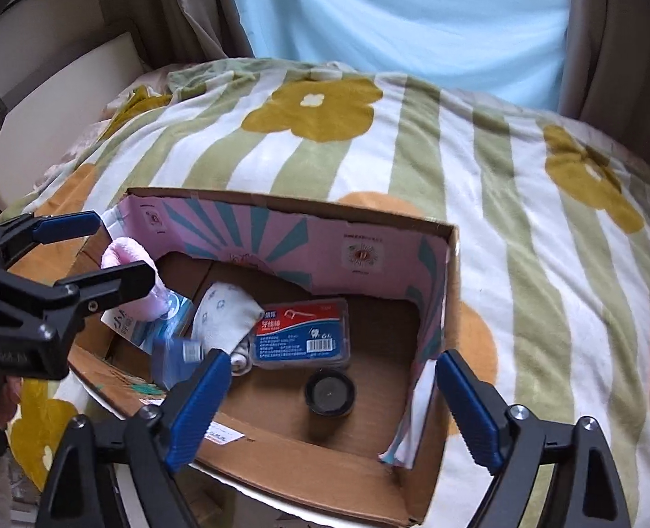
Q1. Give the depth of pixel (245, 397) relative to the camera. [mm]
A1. 206 millimeters

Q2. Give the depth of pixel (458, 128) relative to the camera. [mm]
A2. 424 millimeters

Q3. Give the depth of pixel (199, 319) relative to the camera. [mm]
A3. 216 millimeters

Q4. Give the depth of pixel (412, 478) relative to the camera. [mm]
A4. 93 millimeters

